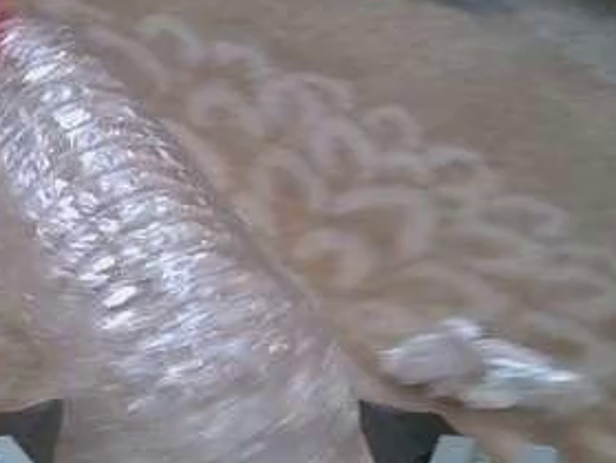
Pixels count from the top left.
Tell me how far into the scene the surface at (43, 371) sits, measured from the camera. (in mm)
228 mm
How distant is the surface at (3, 378) from the surface at (270, 109)? (in mm)
241 mm
Say the depth of the surface at (416, 157). (in mm)
455 mm
